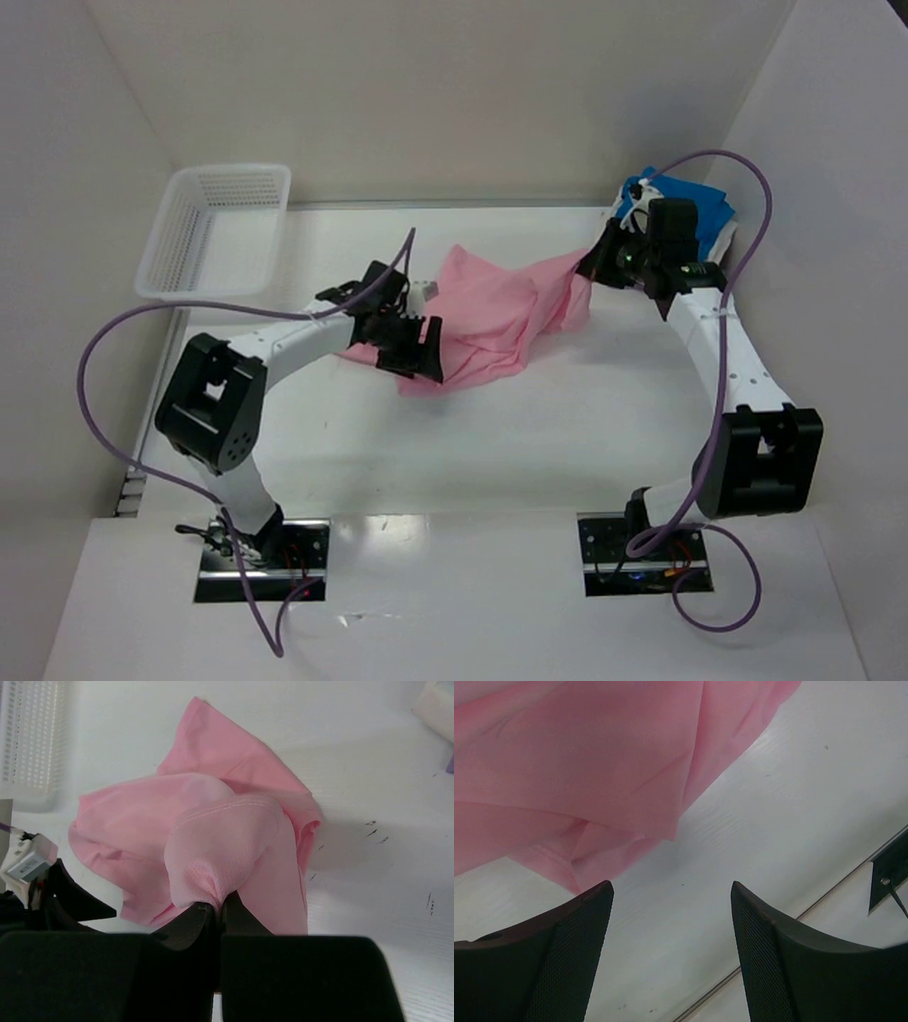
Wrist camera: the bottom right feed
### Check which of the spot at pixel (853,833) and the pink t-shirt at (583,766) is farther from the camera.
Of the spot at pixel (853,833) and the pink t-shirt at (583,766), the camera is farther from the spot at pixel (853,833).

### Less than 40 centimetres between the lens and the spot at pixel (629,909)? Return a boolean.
True

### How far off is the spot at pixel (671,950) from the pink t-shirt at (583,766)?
distance from the pink t-shirt at (583,766) to the spot at pixel (671,950) is roughly 18.3 centimetres

